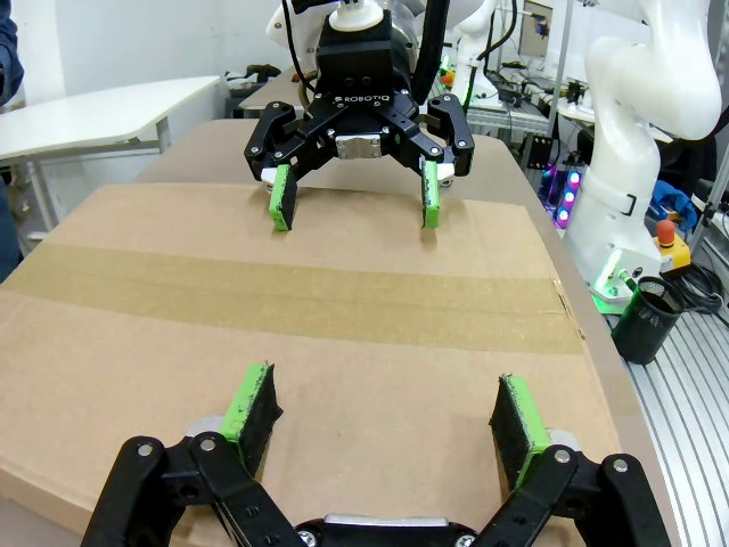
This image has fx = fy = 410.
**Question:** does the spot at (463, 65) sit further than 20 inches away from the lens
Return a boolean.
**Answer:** True

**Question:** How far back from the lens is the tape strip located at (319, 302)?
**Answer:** 7.6 inches

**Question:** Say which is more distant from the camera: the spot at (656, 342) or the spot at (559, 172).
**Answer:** The spot at (559, 172)

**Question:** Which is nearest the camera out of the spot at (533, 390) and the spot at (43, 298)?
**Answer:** The spot at (533, 390)

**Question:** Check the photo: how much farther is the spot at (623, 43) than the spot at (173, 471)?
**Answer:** 13.8 inches

